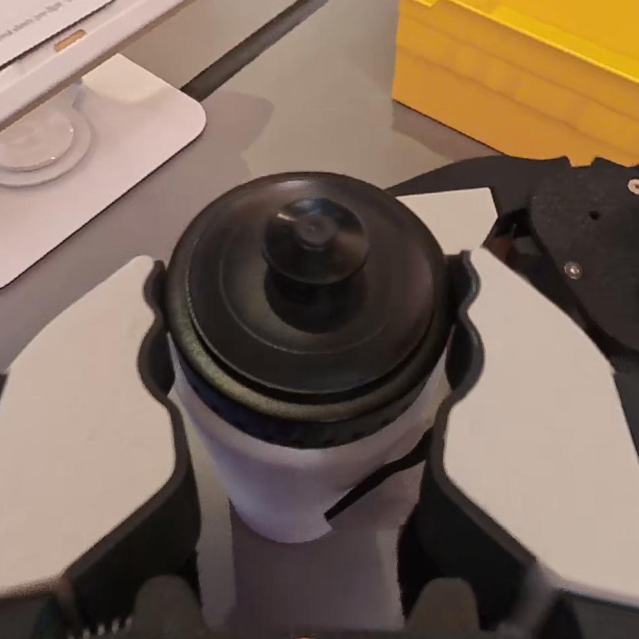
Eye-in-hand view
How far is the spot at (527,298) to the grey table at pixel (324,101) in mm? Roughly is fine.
about 379 millimetres
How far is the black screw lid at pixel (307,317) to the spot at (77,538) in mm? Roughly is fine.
about 58 millimetres
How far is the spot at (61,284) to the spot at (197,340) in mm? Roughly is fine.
about 272 millimetres
